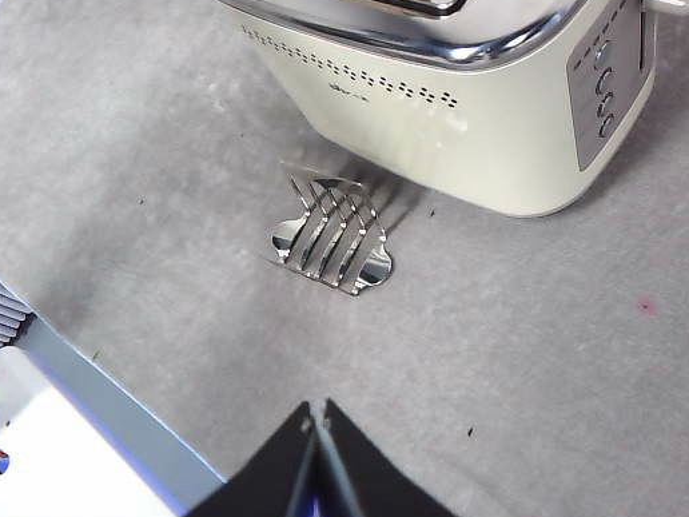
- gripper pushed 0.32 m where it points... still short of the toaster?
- No.
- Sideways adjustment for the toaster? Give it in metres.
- 0.085 m to the right.
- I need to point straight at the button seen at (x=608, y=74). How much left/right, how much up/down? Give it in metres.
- 0.151 m to the right, 0.068 m up.
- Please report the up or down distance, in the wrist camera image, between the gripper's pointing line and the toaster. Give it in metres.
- 0.059 m up.
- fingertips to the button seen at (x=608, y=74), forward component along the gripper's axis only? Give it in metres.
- 0.232 m.
